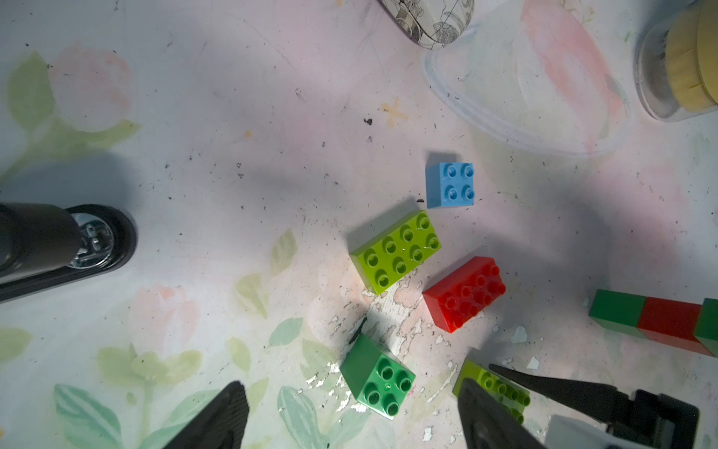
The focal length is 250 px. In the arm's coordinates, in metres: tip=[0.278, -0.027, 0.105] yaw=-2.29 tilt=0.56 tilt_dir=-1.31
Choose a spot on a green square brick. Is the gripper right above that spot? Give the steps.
Green square brick: pixel (379, 376)
Going straight down, the gripper lands at: (309, 311)
Gap right in the picture ≈ 0.038 m
Gap up in the picture ≈ -0.033 m
Picture right, in the arm's axes = (cos(yaw), sin(yaw)) = (cos(-2.29), sin(-2.29)) = (-0.659, -0.752)
Picture up, in the arm's axes = (-sin(yaw), cos(yaw)) = (0.752, -0.659)
Move = gap right · picture right + gap up · picture up = 0.038 · (-0.659, -0.752) + (-0.033) · (0.752, -0.659) = (-0.050, -0.007) m
Target = tip + move = (0.278, -0.027) + (-0.050, -0.007) = (0.228, -0.034) m
Length of the move = √((-0.050)² + (-0.007)²) = 0.050 m
Lined up (within 0.02 m)? 0.050 ≥ 0.02, so no
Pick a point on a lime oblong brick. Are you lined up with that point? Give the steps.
Lime oblong brick: pixel (396, 251)
Going straight down, the gripper lands at: (309, 311)
Gap right in the picture ≈ 0.061 m
Gap up in the picture ≈ 0.041 m
Picture right, in the arm's axes = (cos(yaw), sin(yaw)) = (cos(-2.29), sin(-2.29)) = (-0.659, -0.752)
Picture up, in the arm's axes = (-sin(yaw), cos(yaw)) = (0.752, -0.659)
Move = gap right · picture right + gap up · picture up = 0.061 · (-0.659, -0.752) + 0.041 · (0.752, -0.659) = (-0.009, -0.073) m
Target = tip + move = (0.278, -0.027) + (-0.009, -0.073) = (0.269, -0.100) m
Length of the move = √((-0.009)² + (-0.073)²) = 0.074 m
Lined up (within 0.02 m)? 0.074 ≥ 0.02, so no
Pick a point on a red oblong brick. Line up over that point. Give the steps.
Red oblong brick: pixel (464, 293)
Going straight down, the gripper lands at: (309, 311)
Gap right in the picture ≈ 0.122 m
Gap up in the picture ≈ 0.007 m
Picture right, in the arm's axes = (cos(yaw), sin(yaw)) = (cos(-2.29), sin(-2.29)) = (-0.659, -0.752)
Picture up, in the arm's axes = (-sin(yaw), cos(yaw)) = (0.752, -0.659)
Move = gap right · picture right + gap up · picture up = 0.122 · (-0.659, -0.752) + 0.007 · (0.752, -0.659) = (-0.075, -0.096) m
Target = tip + move = (0.278, -0.027) + (-0.075, -0.096) = (0.203, -0.123) m
Length of the move = √((-0.075)² + (-0.096)²) = 0.122 m
Already lined up (within 0.02 m)? 0.122 ≥ 0.02, so no
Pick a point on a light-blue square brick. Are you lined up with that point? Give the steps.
Light-blue square brick: pixel (450, 185)
Going straight down, the gripper lands at: (309, 311)
Gap right in the picture ≈ 0.107 m
Gap up in the picture ≈ 0.089 m
Picture right, in the arm's axes = (cos(yaw), sin(yaw)) = (cos(-2.29), sin(-2.29)) = (-0.659, -0.752)
Picture up, in the arm's axes = (-sin(yaw), cos(yaw)) = (0.752, -0.659)
Move = gap right · picture right + gap up · picture up = 0.107 · (-0.659, -0.752) + 0.089 · (0.752, -0.659) = (-0.004, -0.139) m
Target = tip + move = (0.278, -0.027) + (-0.004, -0.139) = (0.274, -0.166) m
Length of the move = √((-0.004)² + (-0.139)²) = 0.139 m
Lined up (within 0.02 m)? 0.139 ≥ 0.02, so no
